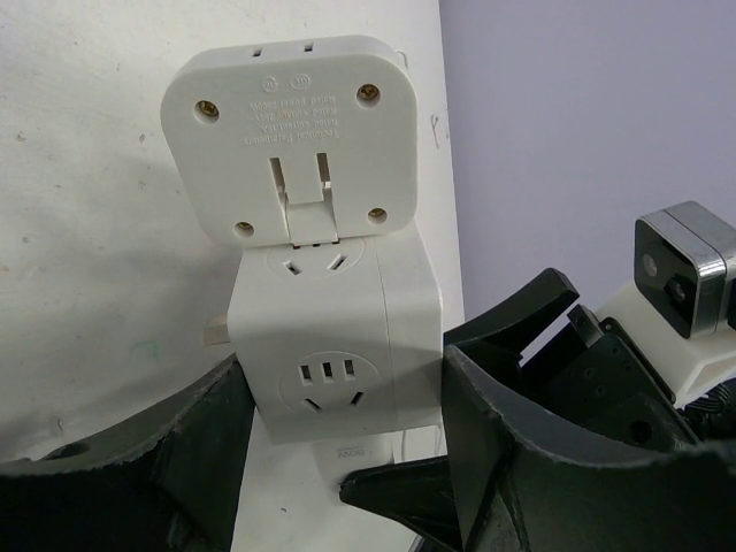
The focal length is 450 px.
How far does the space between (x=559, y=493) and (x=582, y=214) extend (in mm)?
688

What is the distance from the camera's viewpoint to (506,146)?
27.73 inches

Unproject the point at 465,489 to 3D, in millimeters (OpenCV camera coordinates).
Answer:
(22, 52, 110)

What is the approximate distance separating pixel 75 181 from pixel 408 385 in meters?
0.13

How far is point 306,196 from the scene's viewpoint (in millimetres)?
119

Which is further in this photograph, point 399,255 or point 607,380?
point 607,380

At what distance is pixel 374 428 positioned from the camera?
0.14 meters

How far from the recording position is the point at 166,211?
0.18 meters

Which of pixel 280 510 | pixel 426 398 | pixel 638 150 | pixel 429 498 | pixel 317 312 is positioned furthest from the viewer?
pixel 638 150

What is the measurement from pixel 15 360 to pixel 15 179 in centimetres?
5.3

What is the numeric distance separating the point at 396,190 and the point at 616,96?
26.43 inches

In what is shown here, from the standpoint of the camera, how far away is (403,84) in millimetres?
101

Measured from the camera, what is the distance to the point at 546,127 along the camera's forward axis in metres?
0.68

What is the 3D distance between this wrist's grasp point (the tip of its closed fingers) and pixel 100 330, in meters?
0.09

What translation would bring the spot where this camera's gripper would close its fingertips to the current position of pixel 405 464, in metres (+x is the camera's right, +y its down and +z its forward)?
(0.020, 0.048, 0.028)

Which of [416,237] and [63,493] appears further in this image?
[416,237]

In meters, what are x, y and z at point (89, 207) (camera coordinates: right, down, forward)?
(-0.097, -0.024, 0.150)

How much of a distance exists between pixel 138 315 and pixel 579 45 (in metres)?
0.73

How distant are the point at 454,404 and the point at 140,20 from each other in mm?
186

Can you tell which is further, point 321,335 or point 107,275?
point 107,275

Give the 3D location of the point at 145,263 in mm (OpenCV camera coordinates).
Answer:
(-88, -6, 169)

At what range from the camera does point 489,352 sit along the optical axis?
216 mm

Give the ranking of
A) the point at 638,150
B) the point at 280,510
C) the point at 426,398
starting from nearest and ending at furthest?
the point at 426,398 → the point at 280,510 → the point at 638,150

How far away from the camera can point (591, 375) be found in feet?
0.62

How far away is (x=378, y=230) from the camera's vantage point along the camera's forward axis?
0.429 ft

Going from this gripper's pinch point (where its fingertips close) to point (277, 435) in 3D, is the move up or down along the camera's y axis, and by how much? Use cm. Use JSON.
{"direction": "down", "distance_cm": 2.4}

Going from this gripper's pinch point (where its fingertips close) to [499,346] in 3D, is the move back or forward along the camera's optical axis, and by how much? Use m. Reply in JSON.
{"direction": "forward", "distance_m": 0.071}
